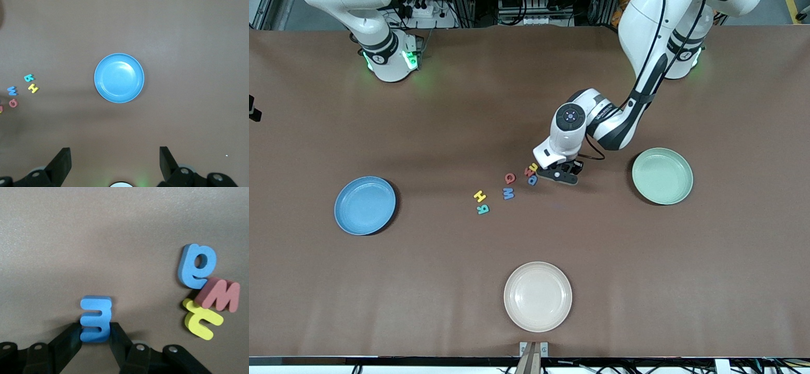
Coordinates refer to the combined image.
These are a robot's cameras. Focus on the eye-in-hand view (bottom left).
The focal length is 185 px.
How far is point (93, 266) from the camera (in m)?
0.14
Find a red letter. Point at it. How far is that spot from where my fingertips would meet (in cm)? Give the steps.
Where the fingertips would meet: pixel (95, 336), depth ≈ 16.4 cm
Red letter: pixel (220, 295), depth ≈ 13.5 cm
Ahead = object depth - fingertip depth = 13.5 - 16.4 = -2.9 cm
Right of the fingertips ≈ 9.5 cm
Down from the fingertips ≈ -4.1 cm
Distance = √(ahead² + right² + down²) = √((-2.9)² + 9.5² + (-4.1)²) = 10.7 cm
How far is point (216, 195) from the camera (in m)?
0.14
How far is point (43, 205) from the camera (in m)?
0.14
